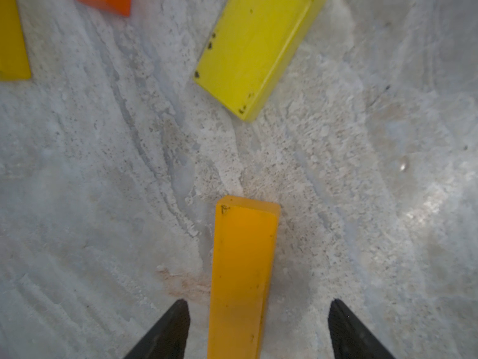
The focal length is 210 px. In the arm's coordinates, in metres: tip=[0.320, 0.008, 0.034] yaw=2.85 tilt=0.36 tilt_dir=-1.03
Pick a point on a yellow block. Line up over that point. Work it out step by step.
Yellow block: at (261, 29)
Spot straight below the gripper: (264, 296)
Gap right in the image ~ -0.001 m
Gap up in the image ~ 0.107 m
Image right, in the arm's axes = (cos(yaw), sin(yaw)) = (cos(2.85), sin(2.85)) = (-0.958, 0.287)
Image up, in the arm's axes = (-sin(yaw), cos(yaw)) = (-0.287, -0.958)
Move = gap right * image right + gap up * image up = -0.001 * (-0.958, 0.287) + 0.107 * (-0.287, -0.958) = (-0.030, -0.103) m
Goal = tip + move = (0.320, 0.008) + (-0.030, -0.103) = (0.290, -0.095) m
Length of the move = sqrt((-0.030)**2 + (-0.103)**2) = 0.107 m
Lined up to begin with (within 0.02 m)? 0.107 >= 0.02, so no
